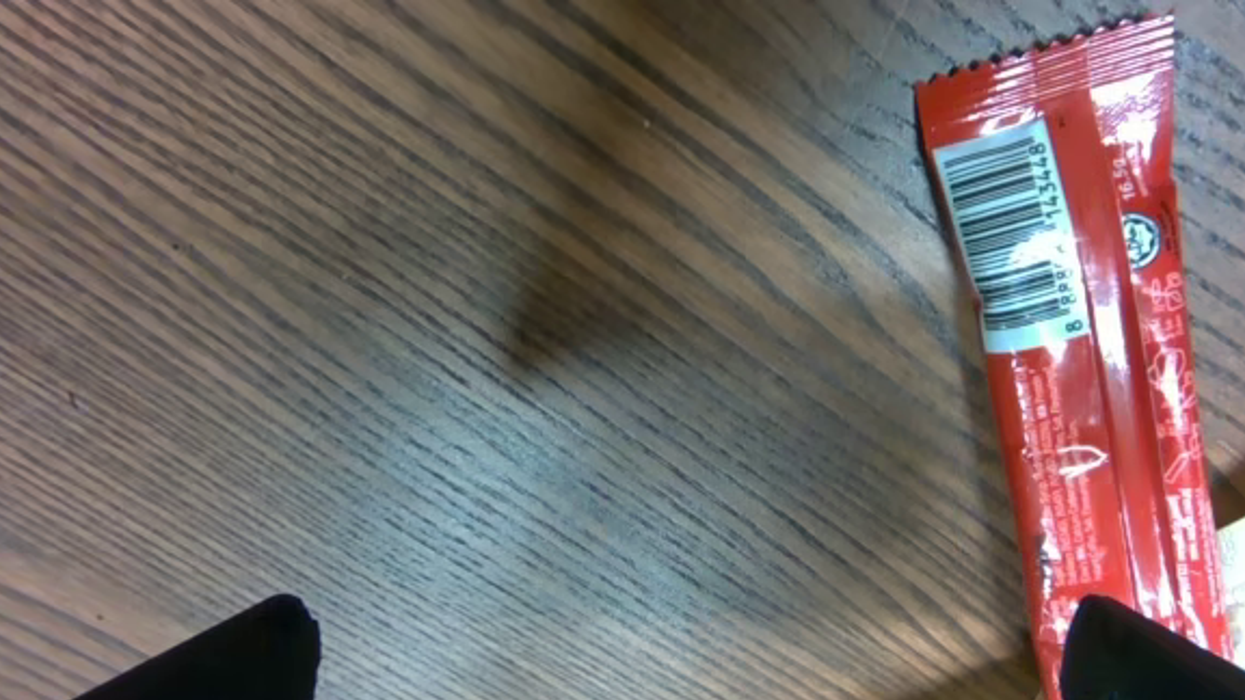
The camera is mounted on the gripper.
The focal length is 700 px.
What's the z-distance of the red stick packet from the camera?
approx. 4 inches
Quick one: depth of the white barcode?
approx. 4 inches
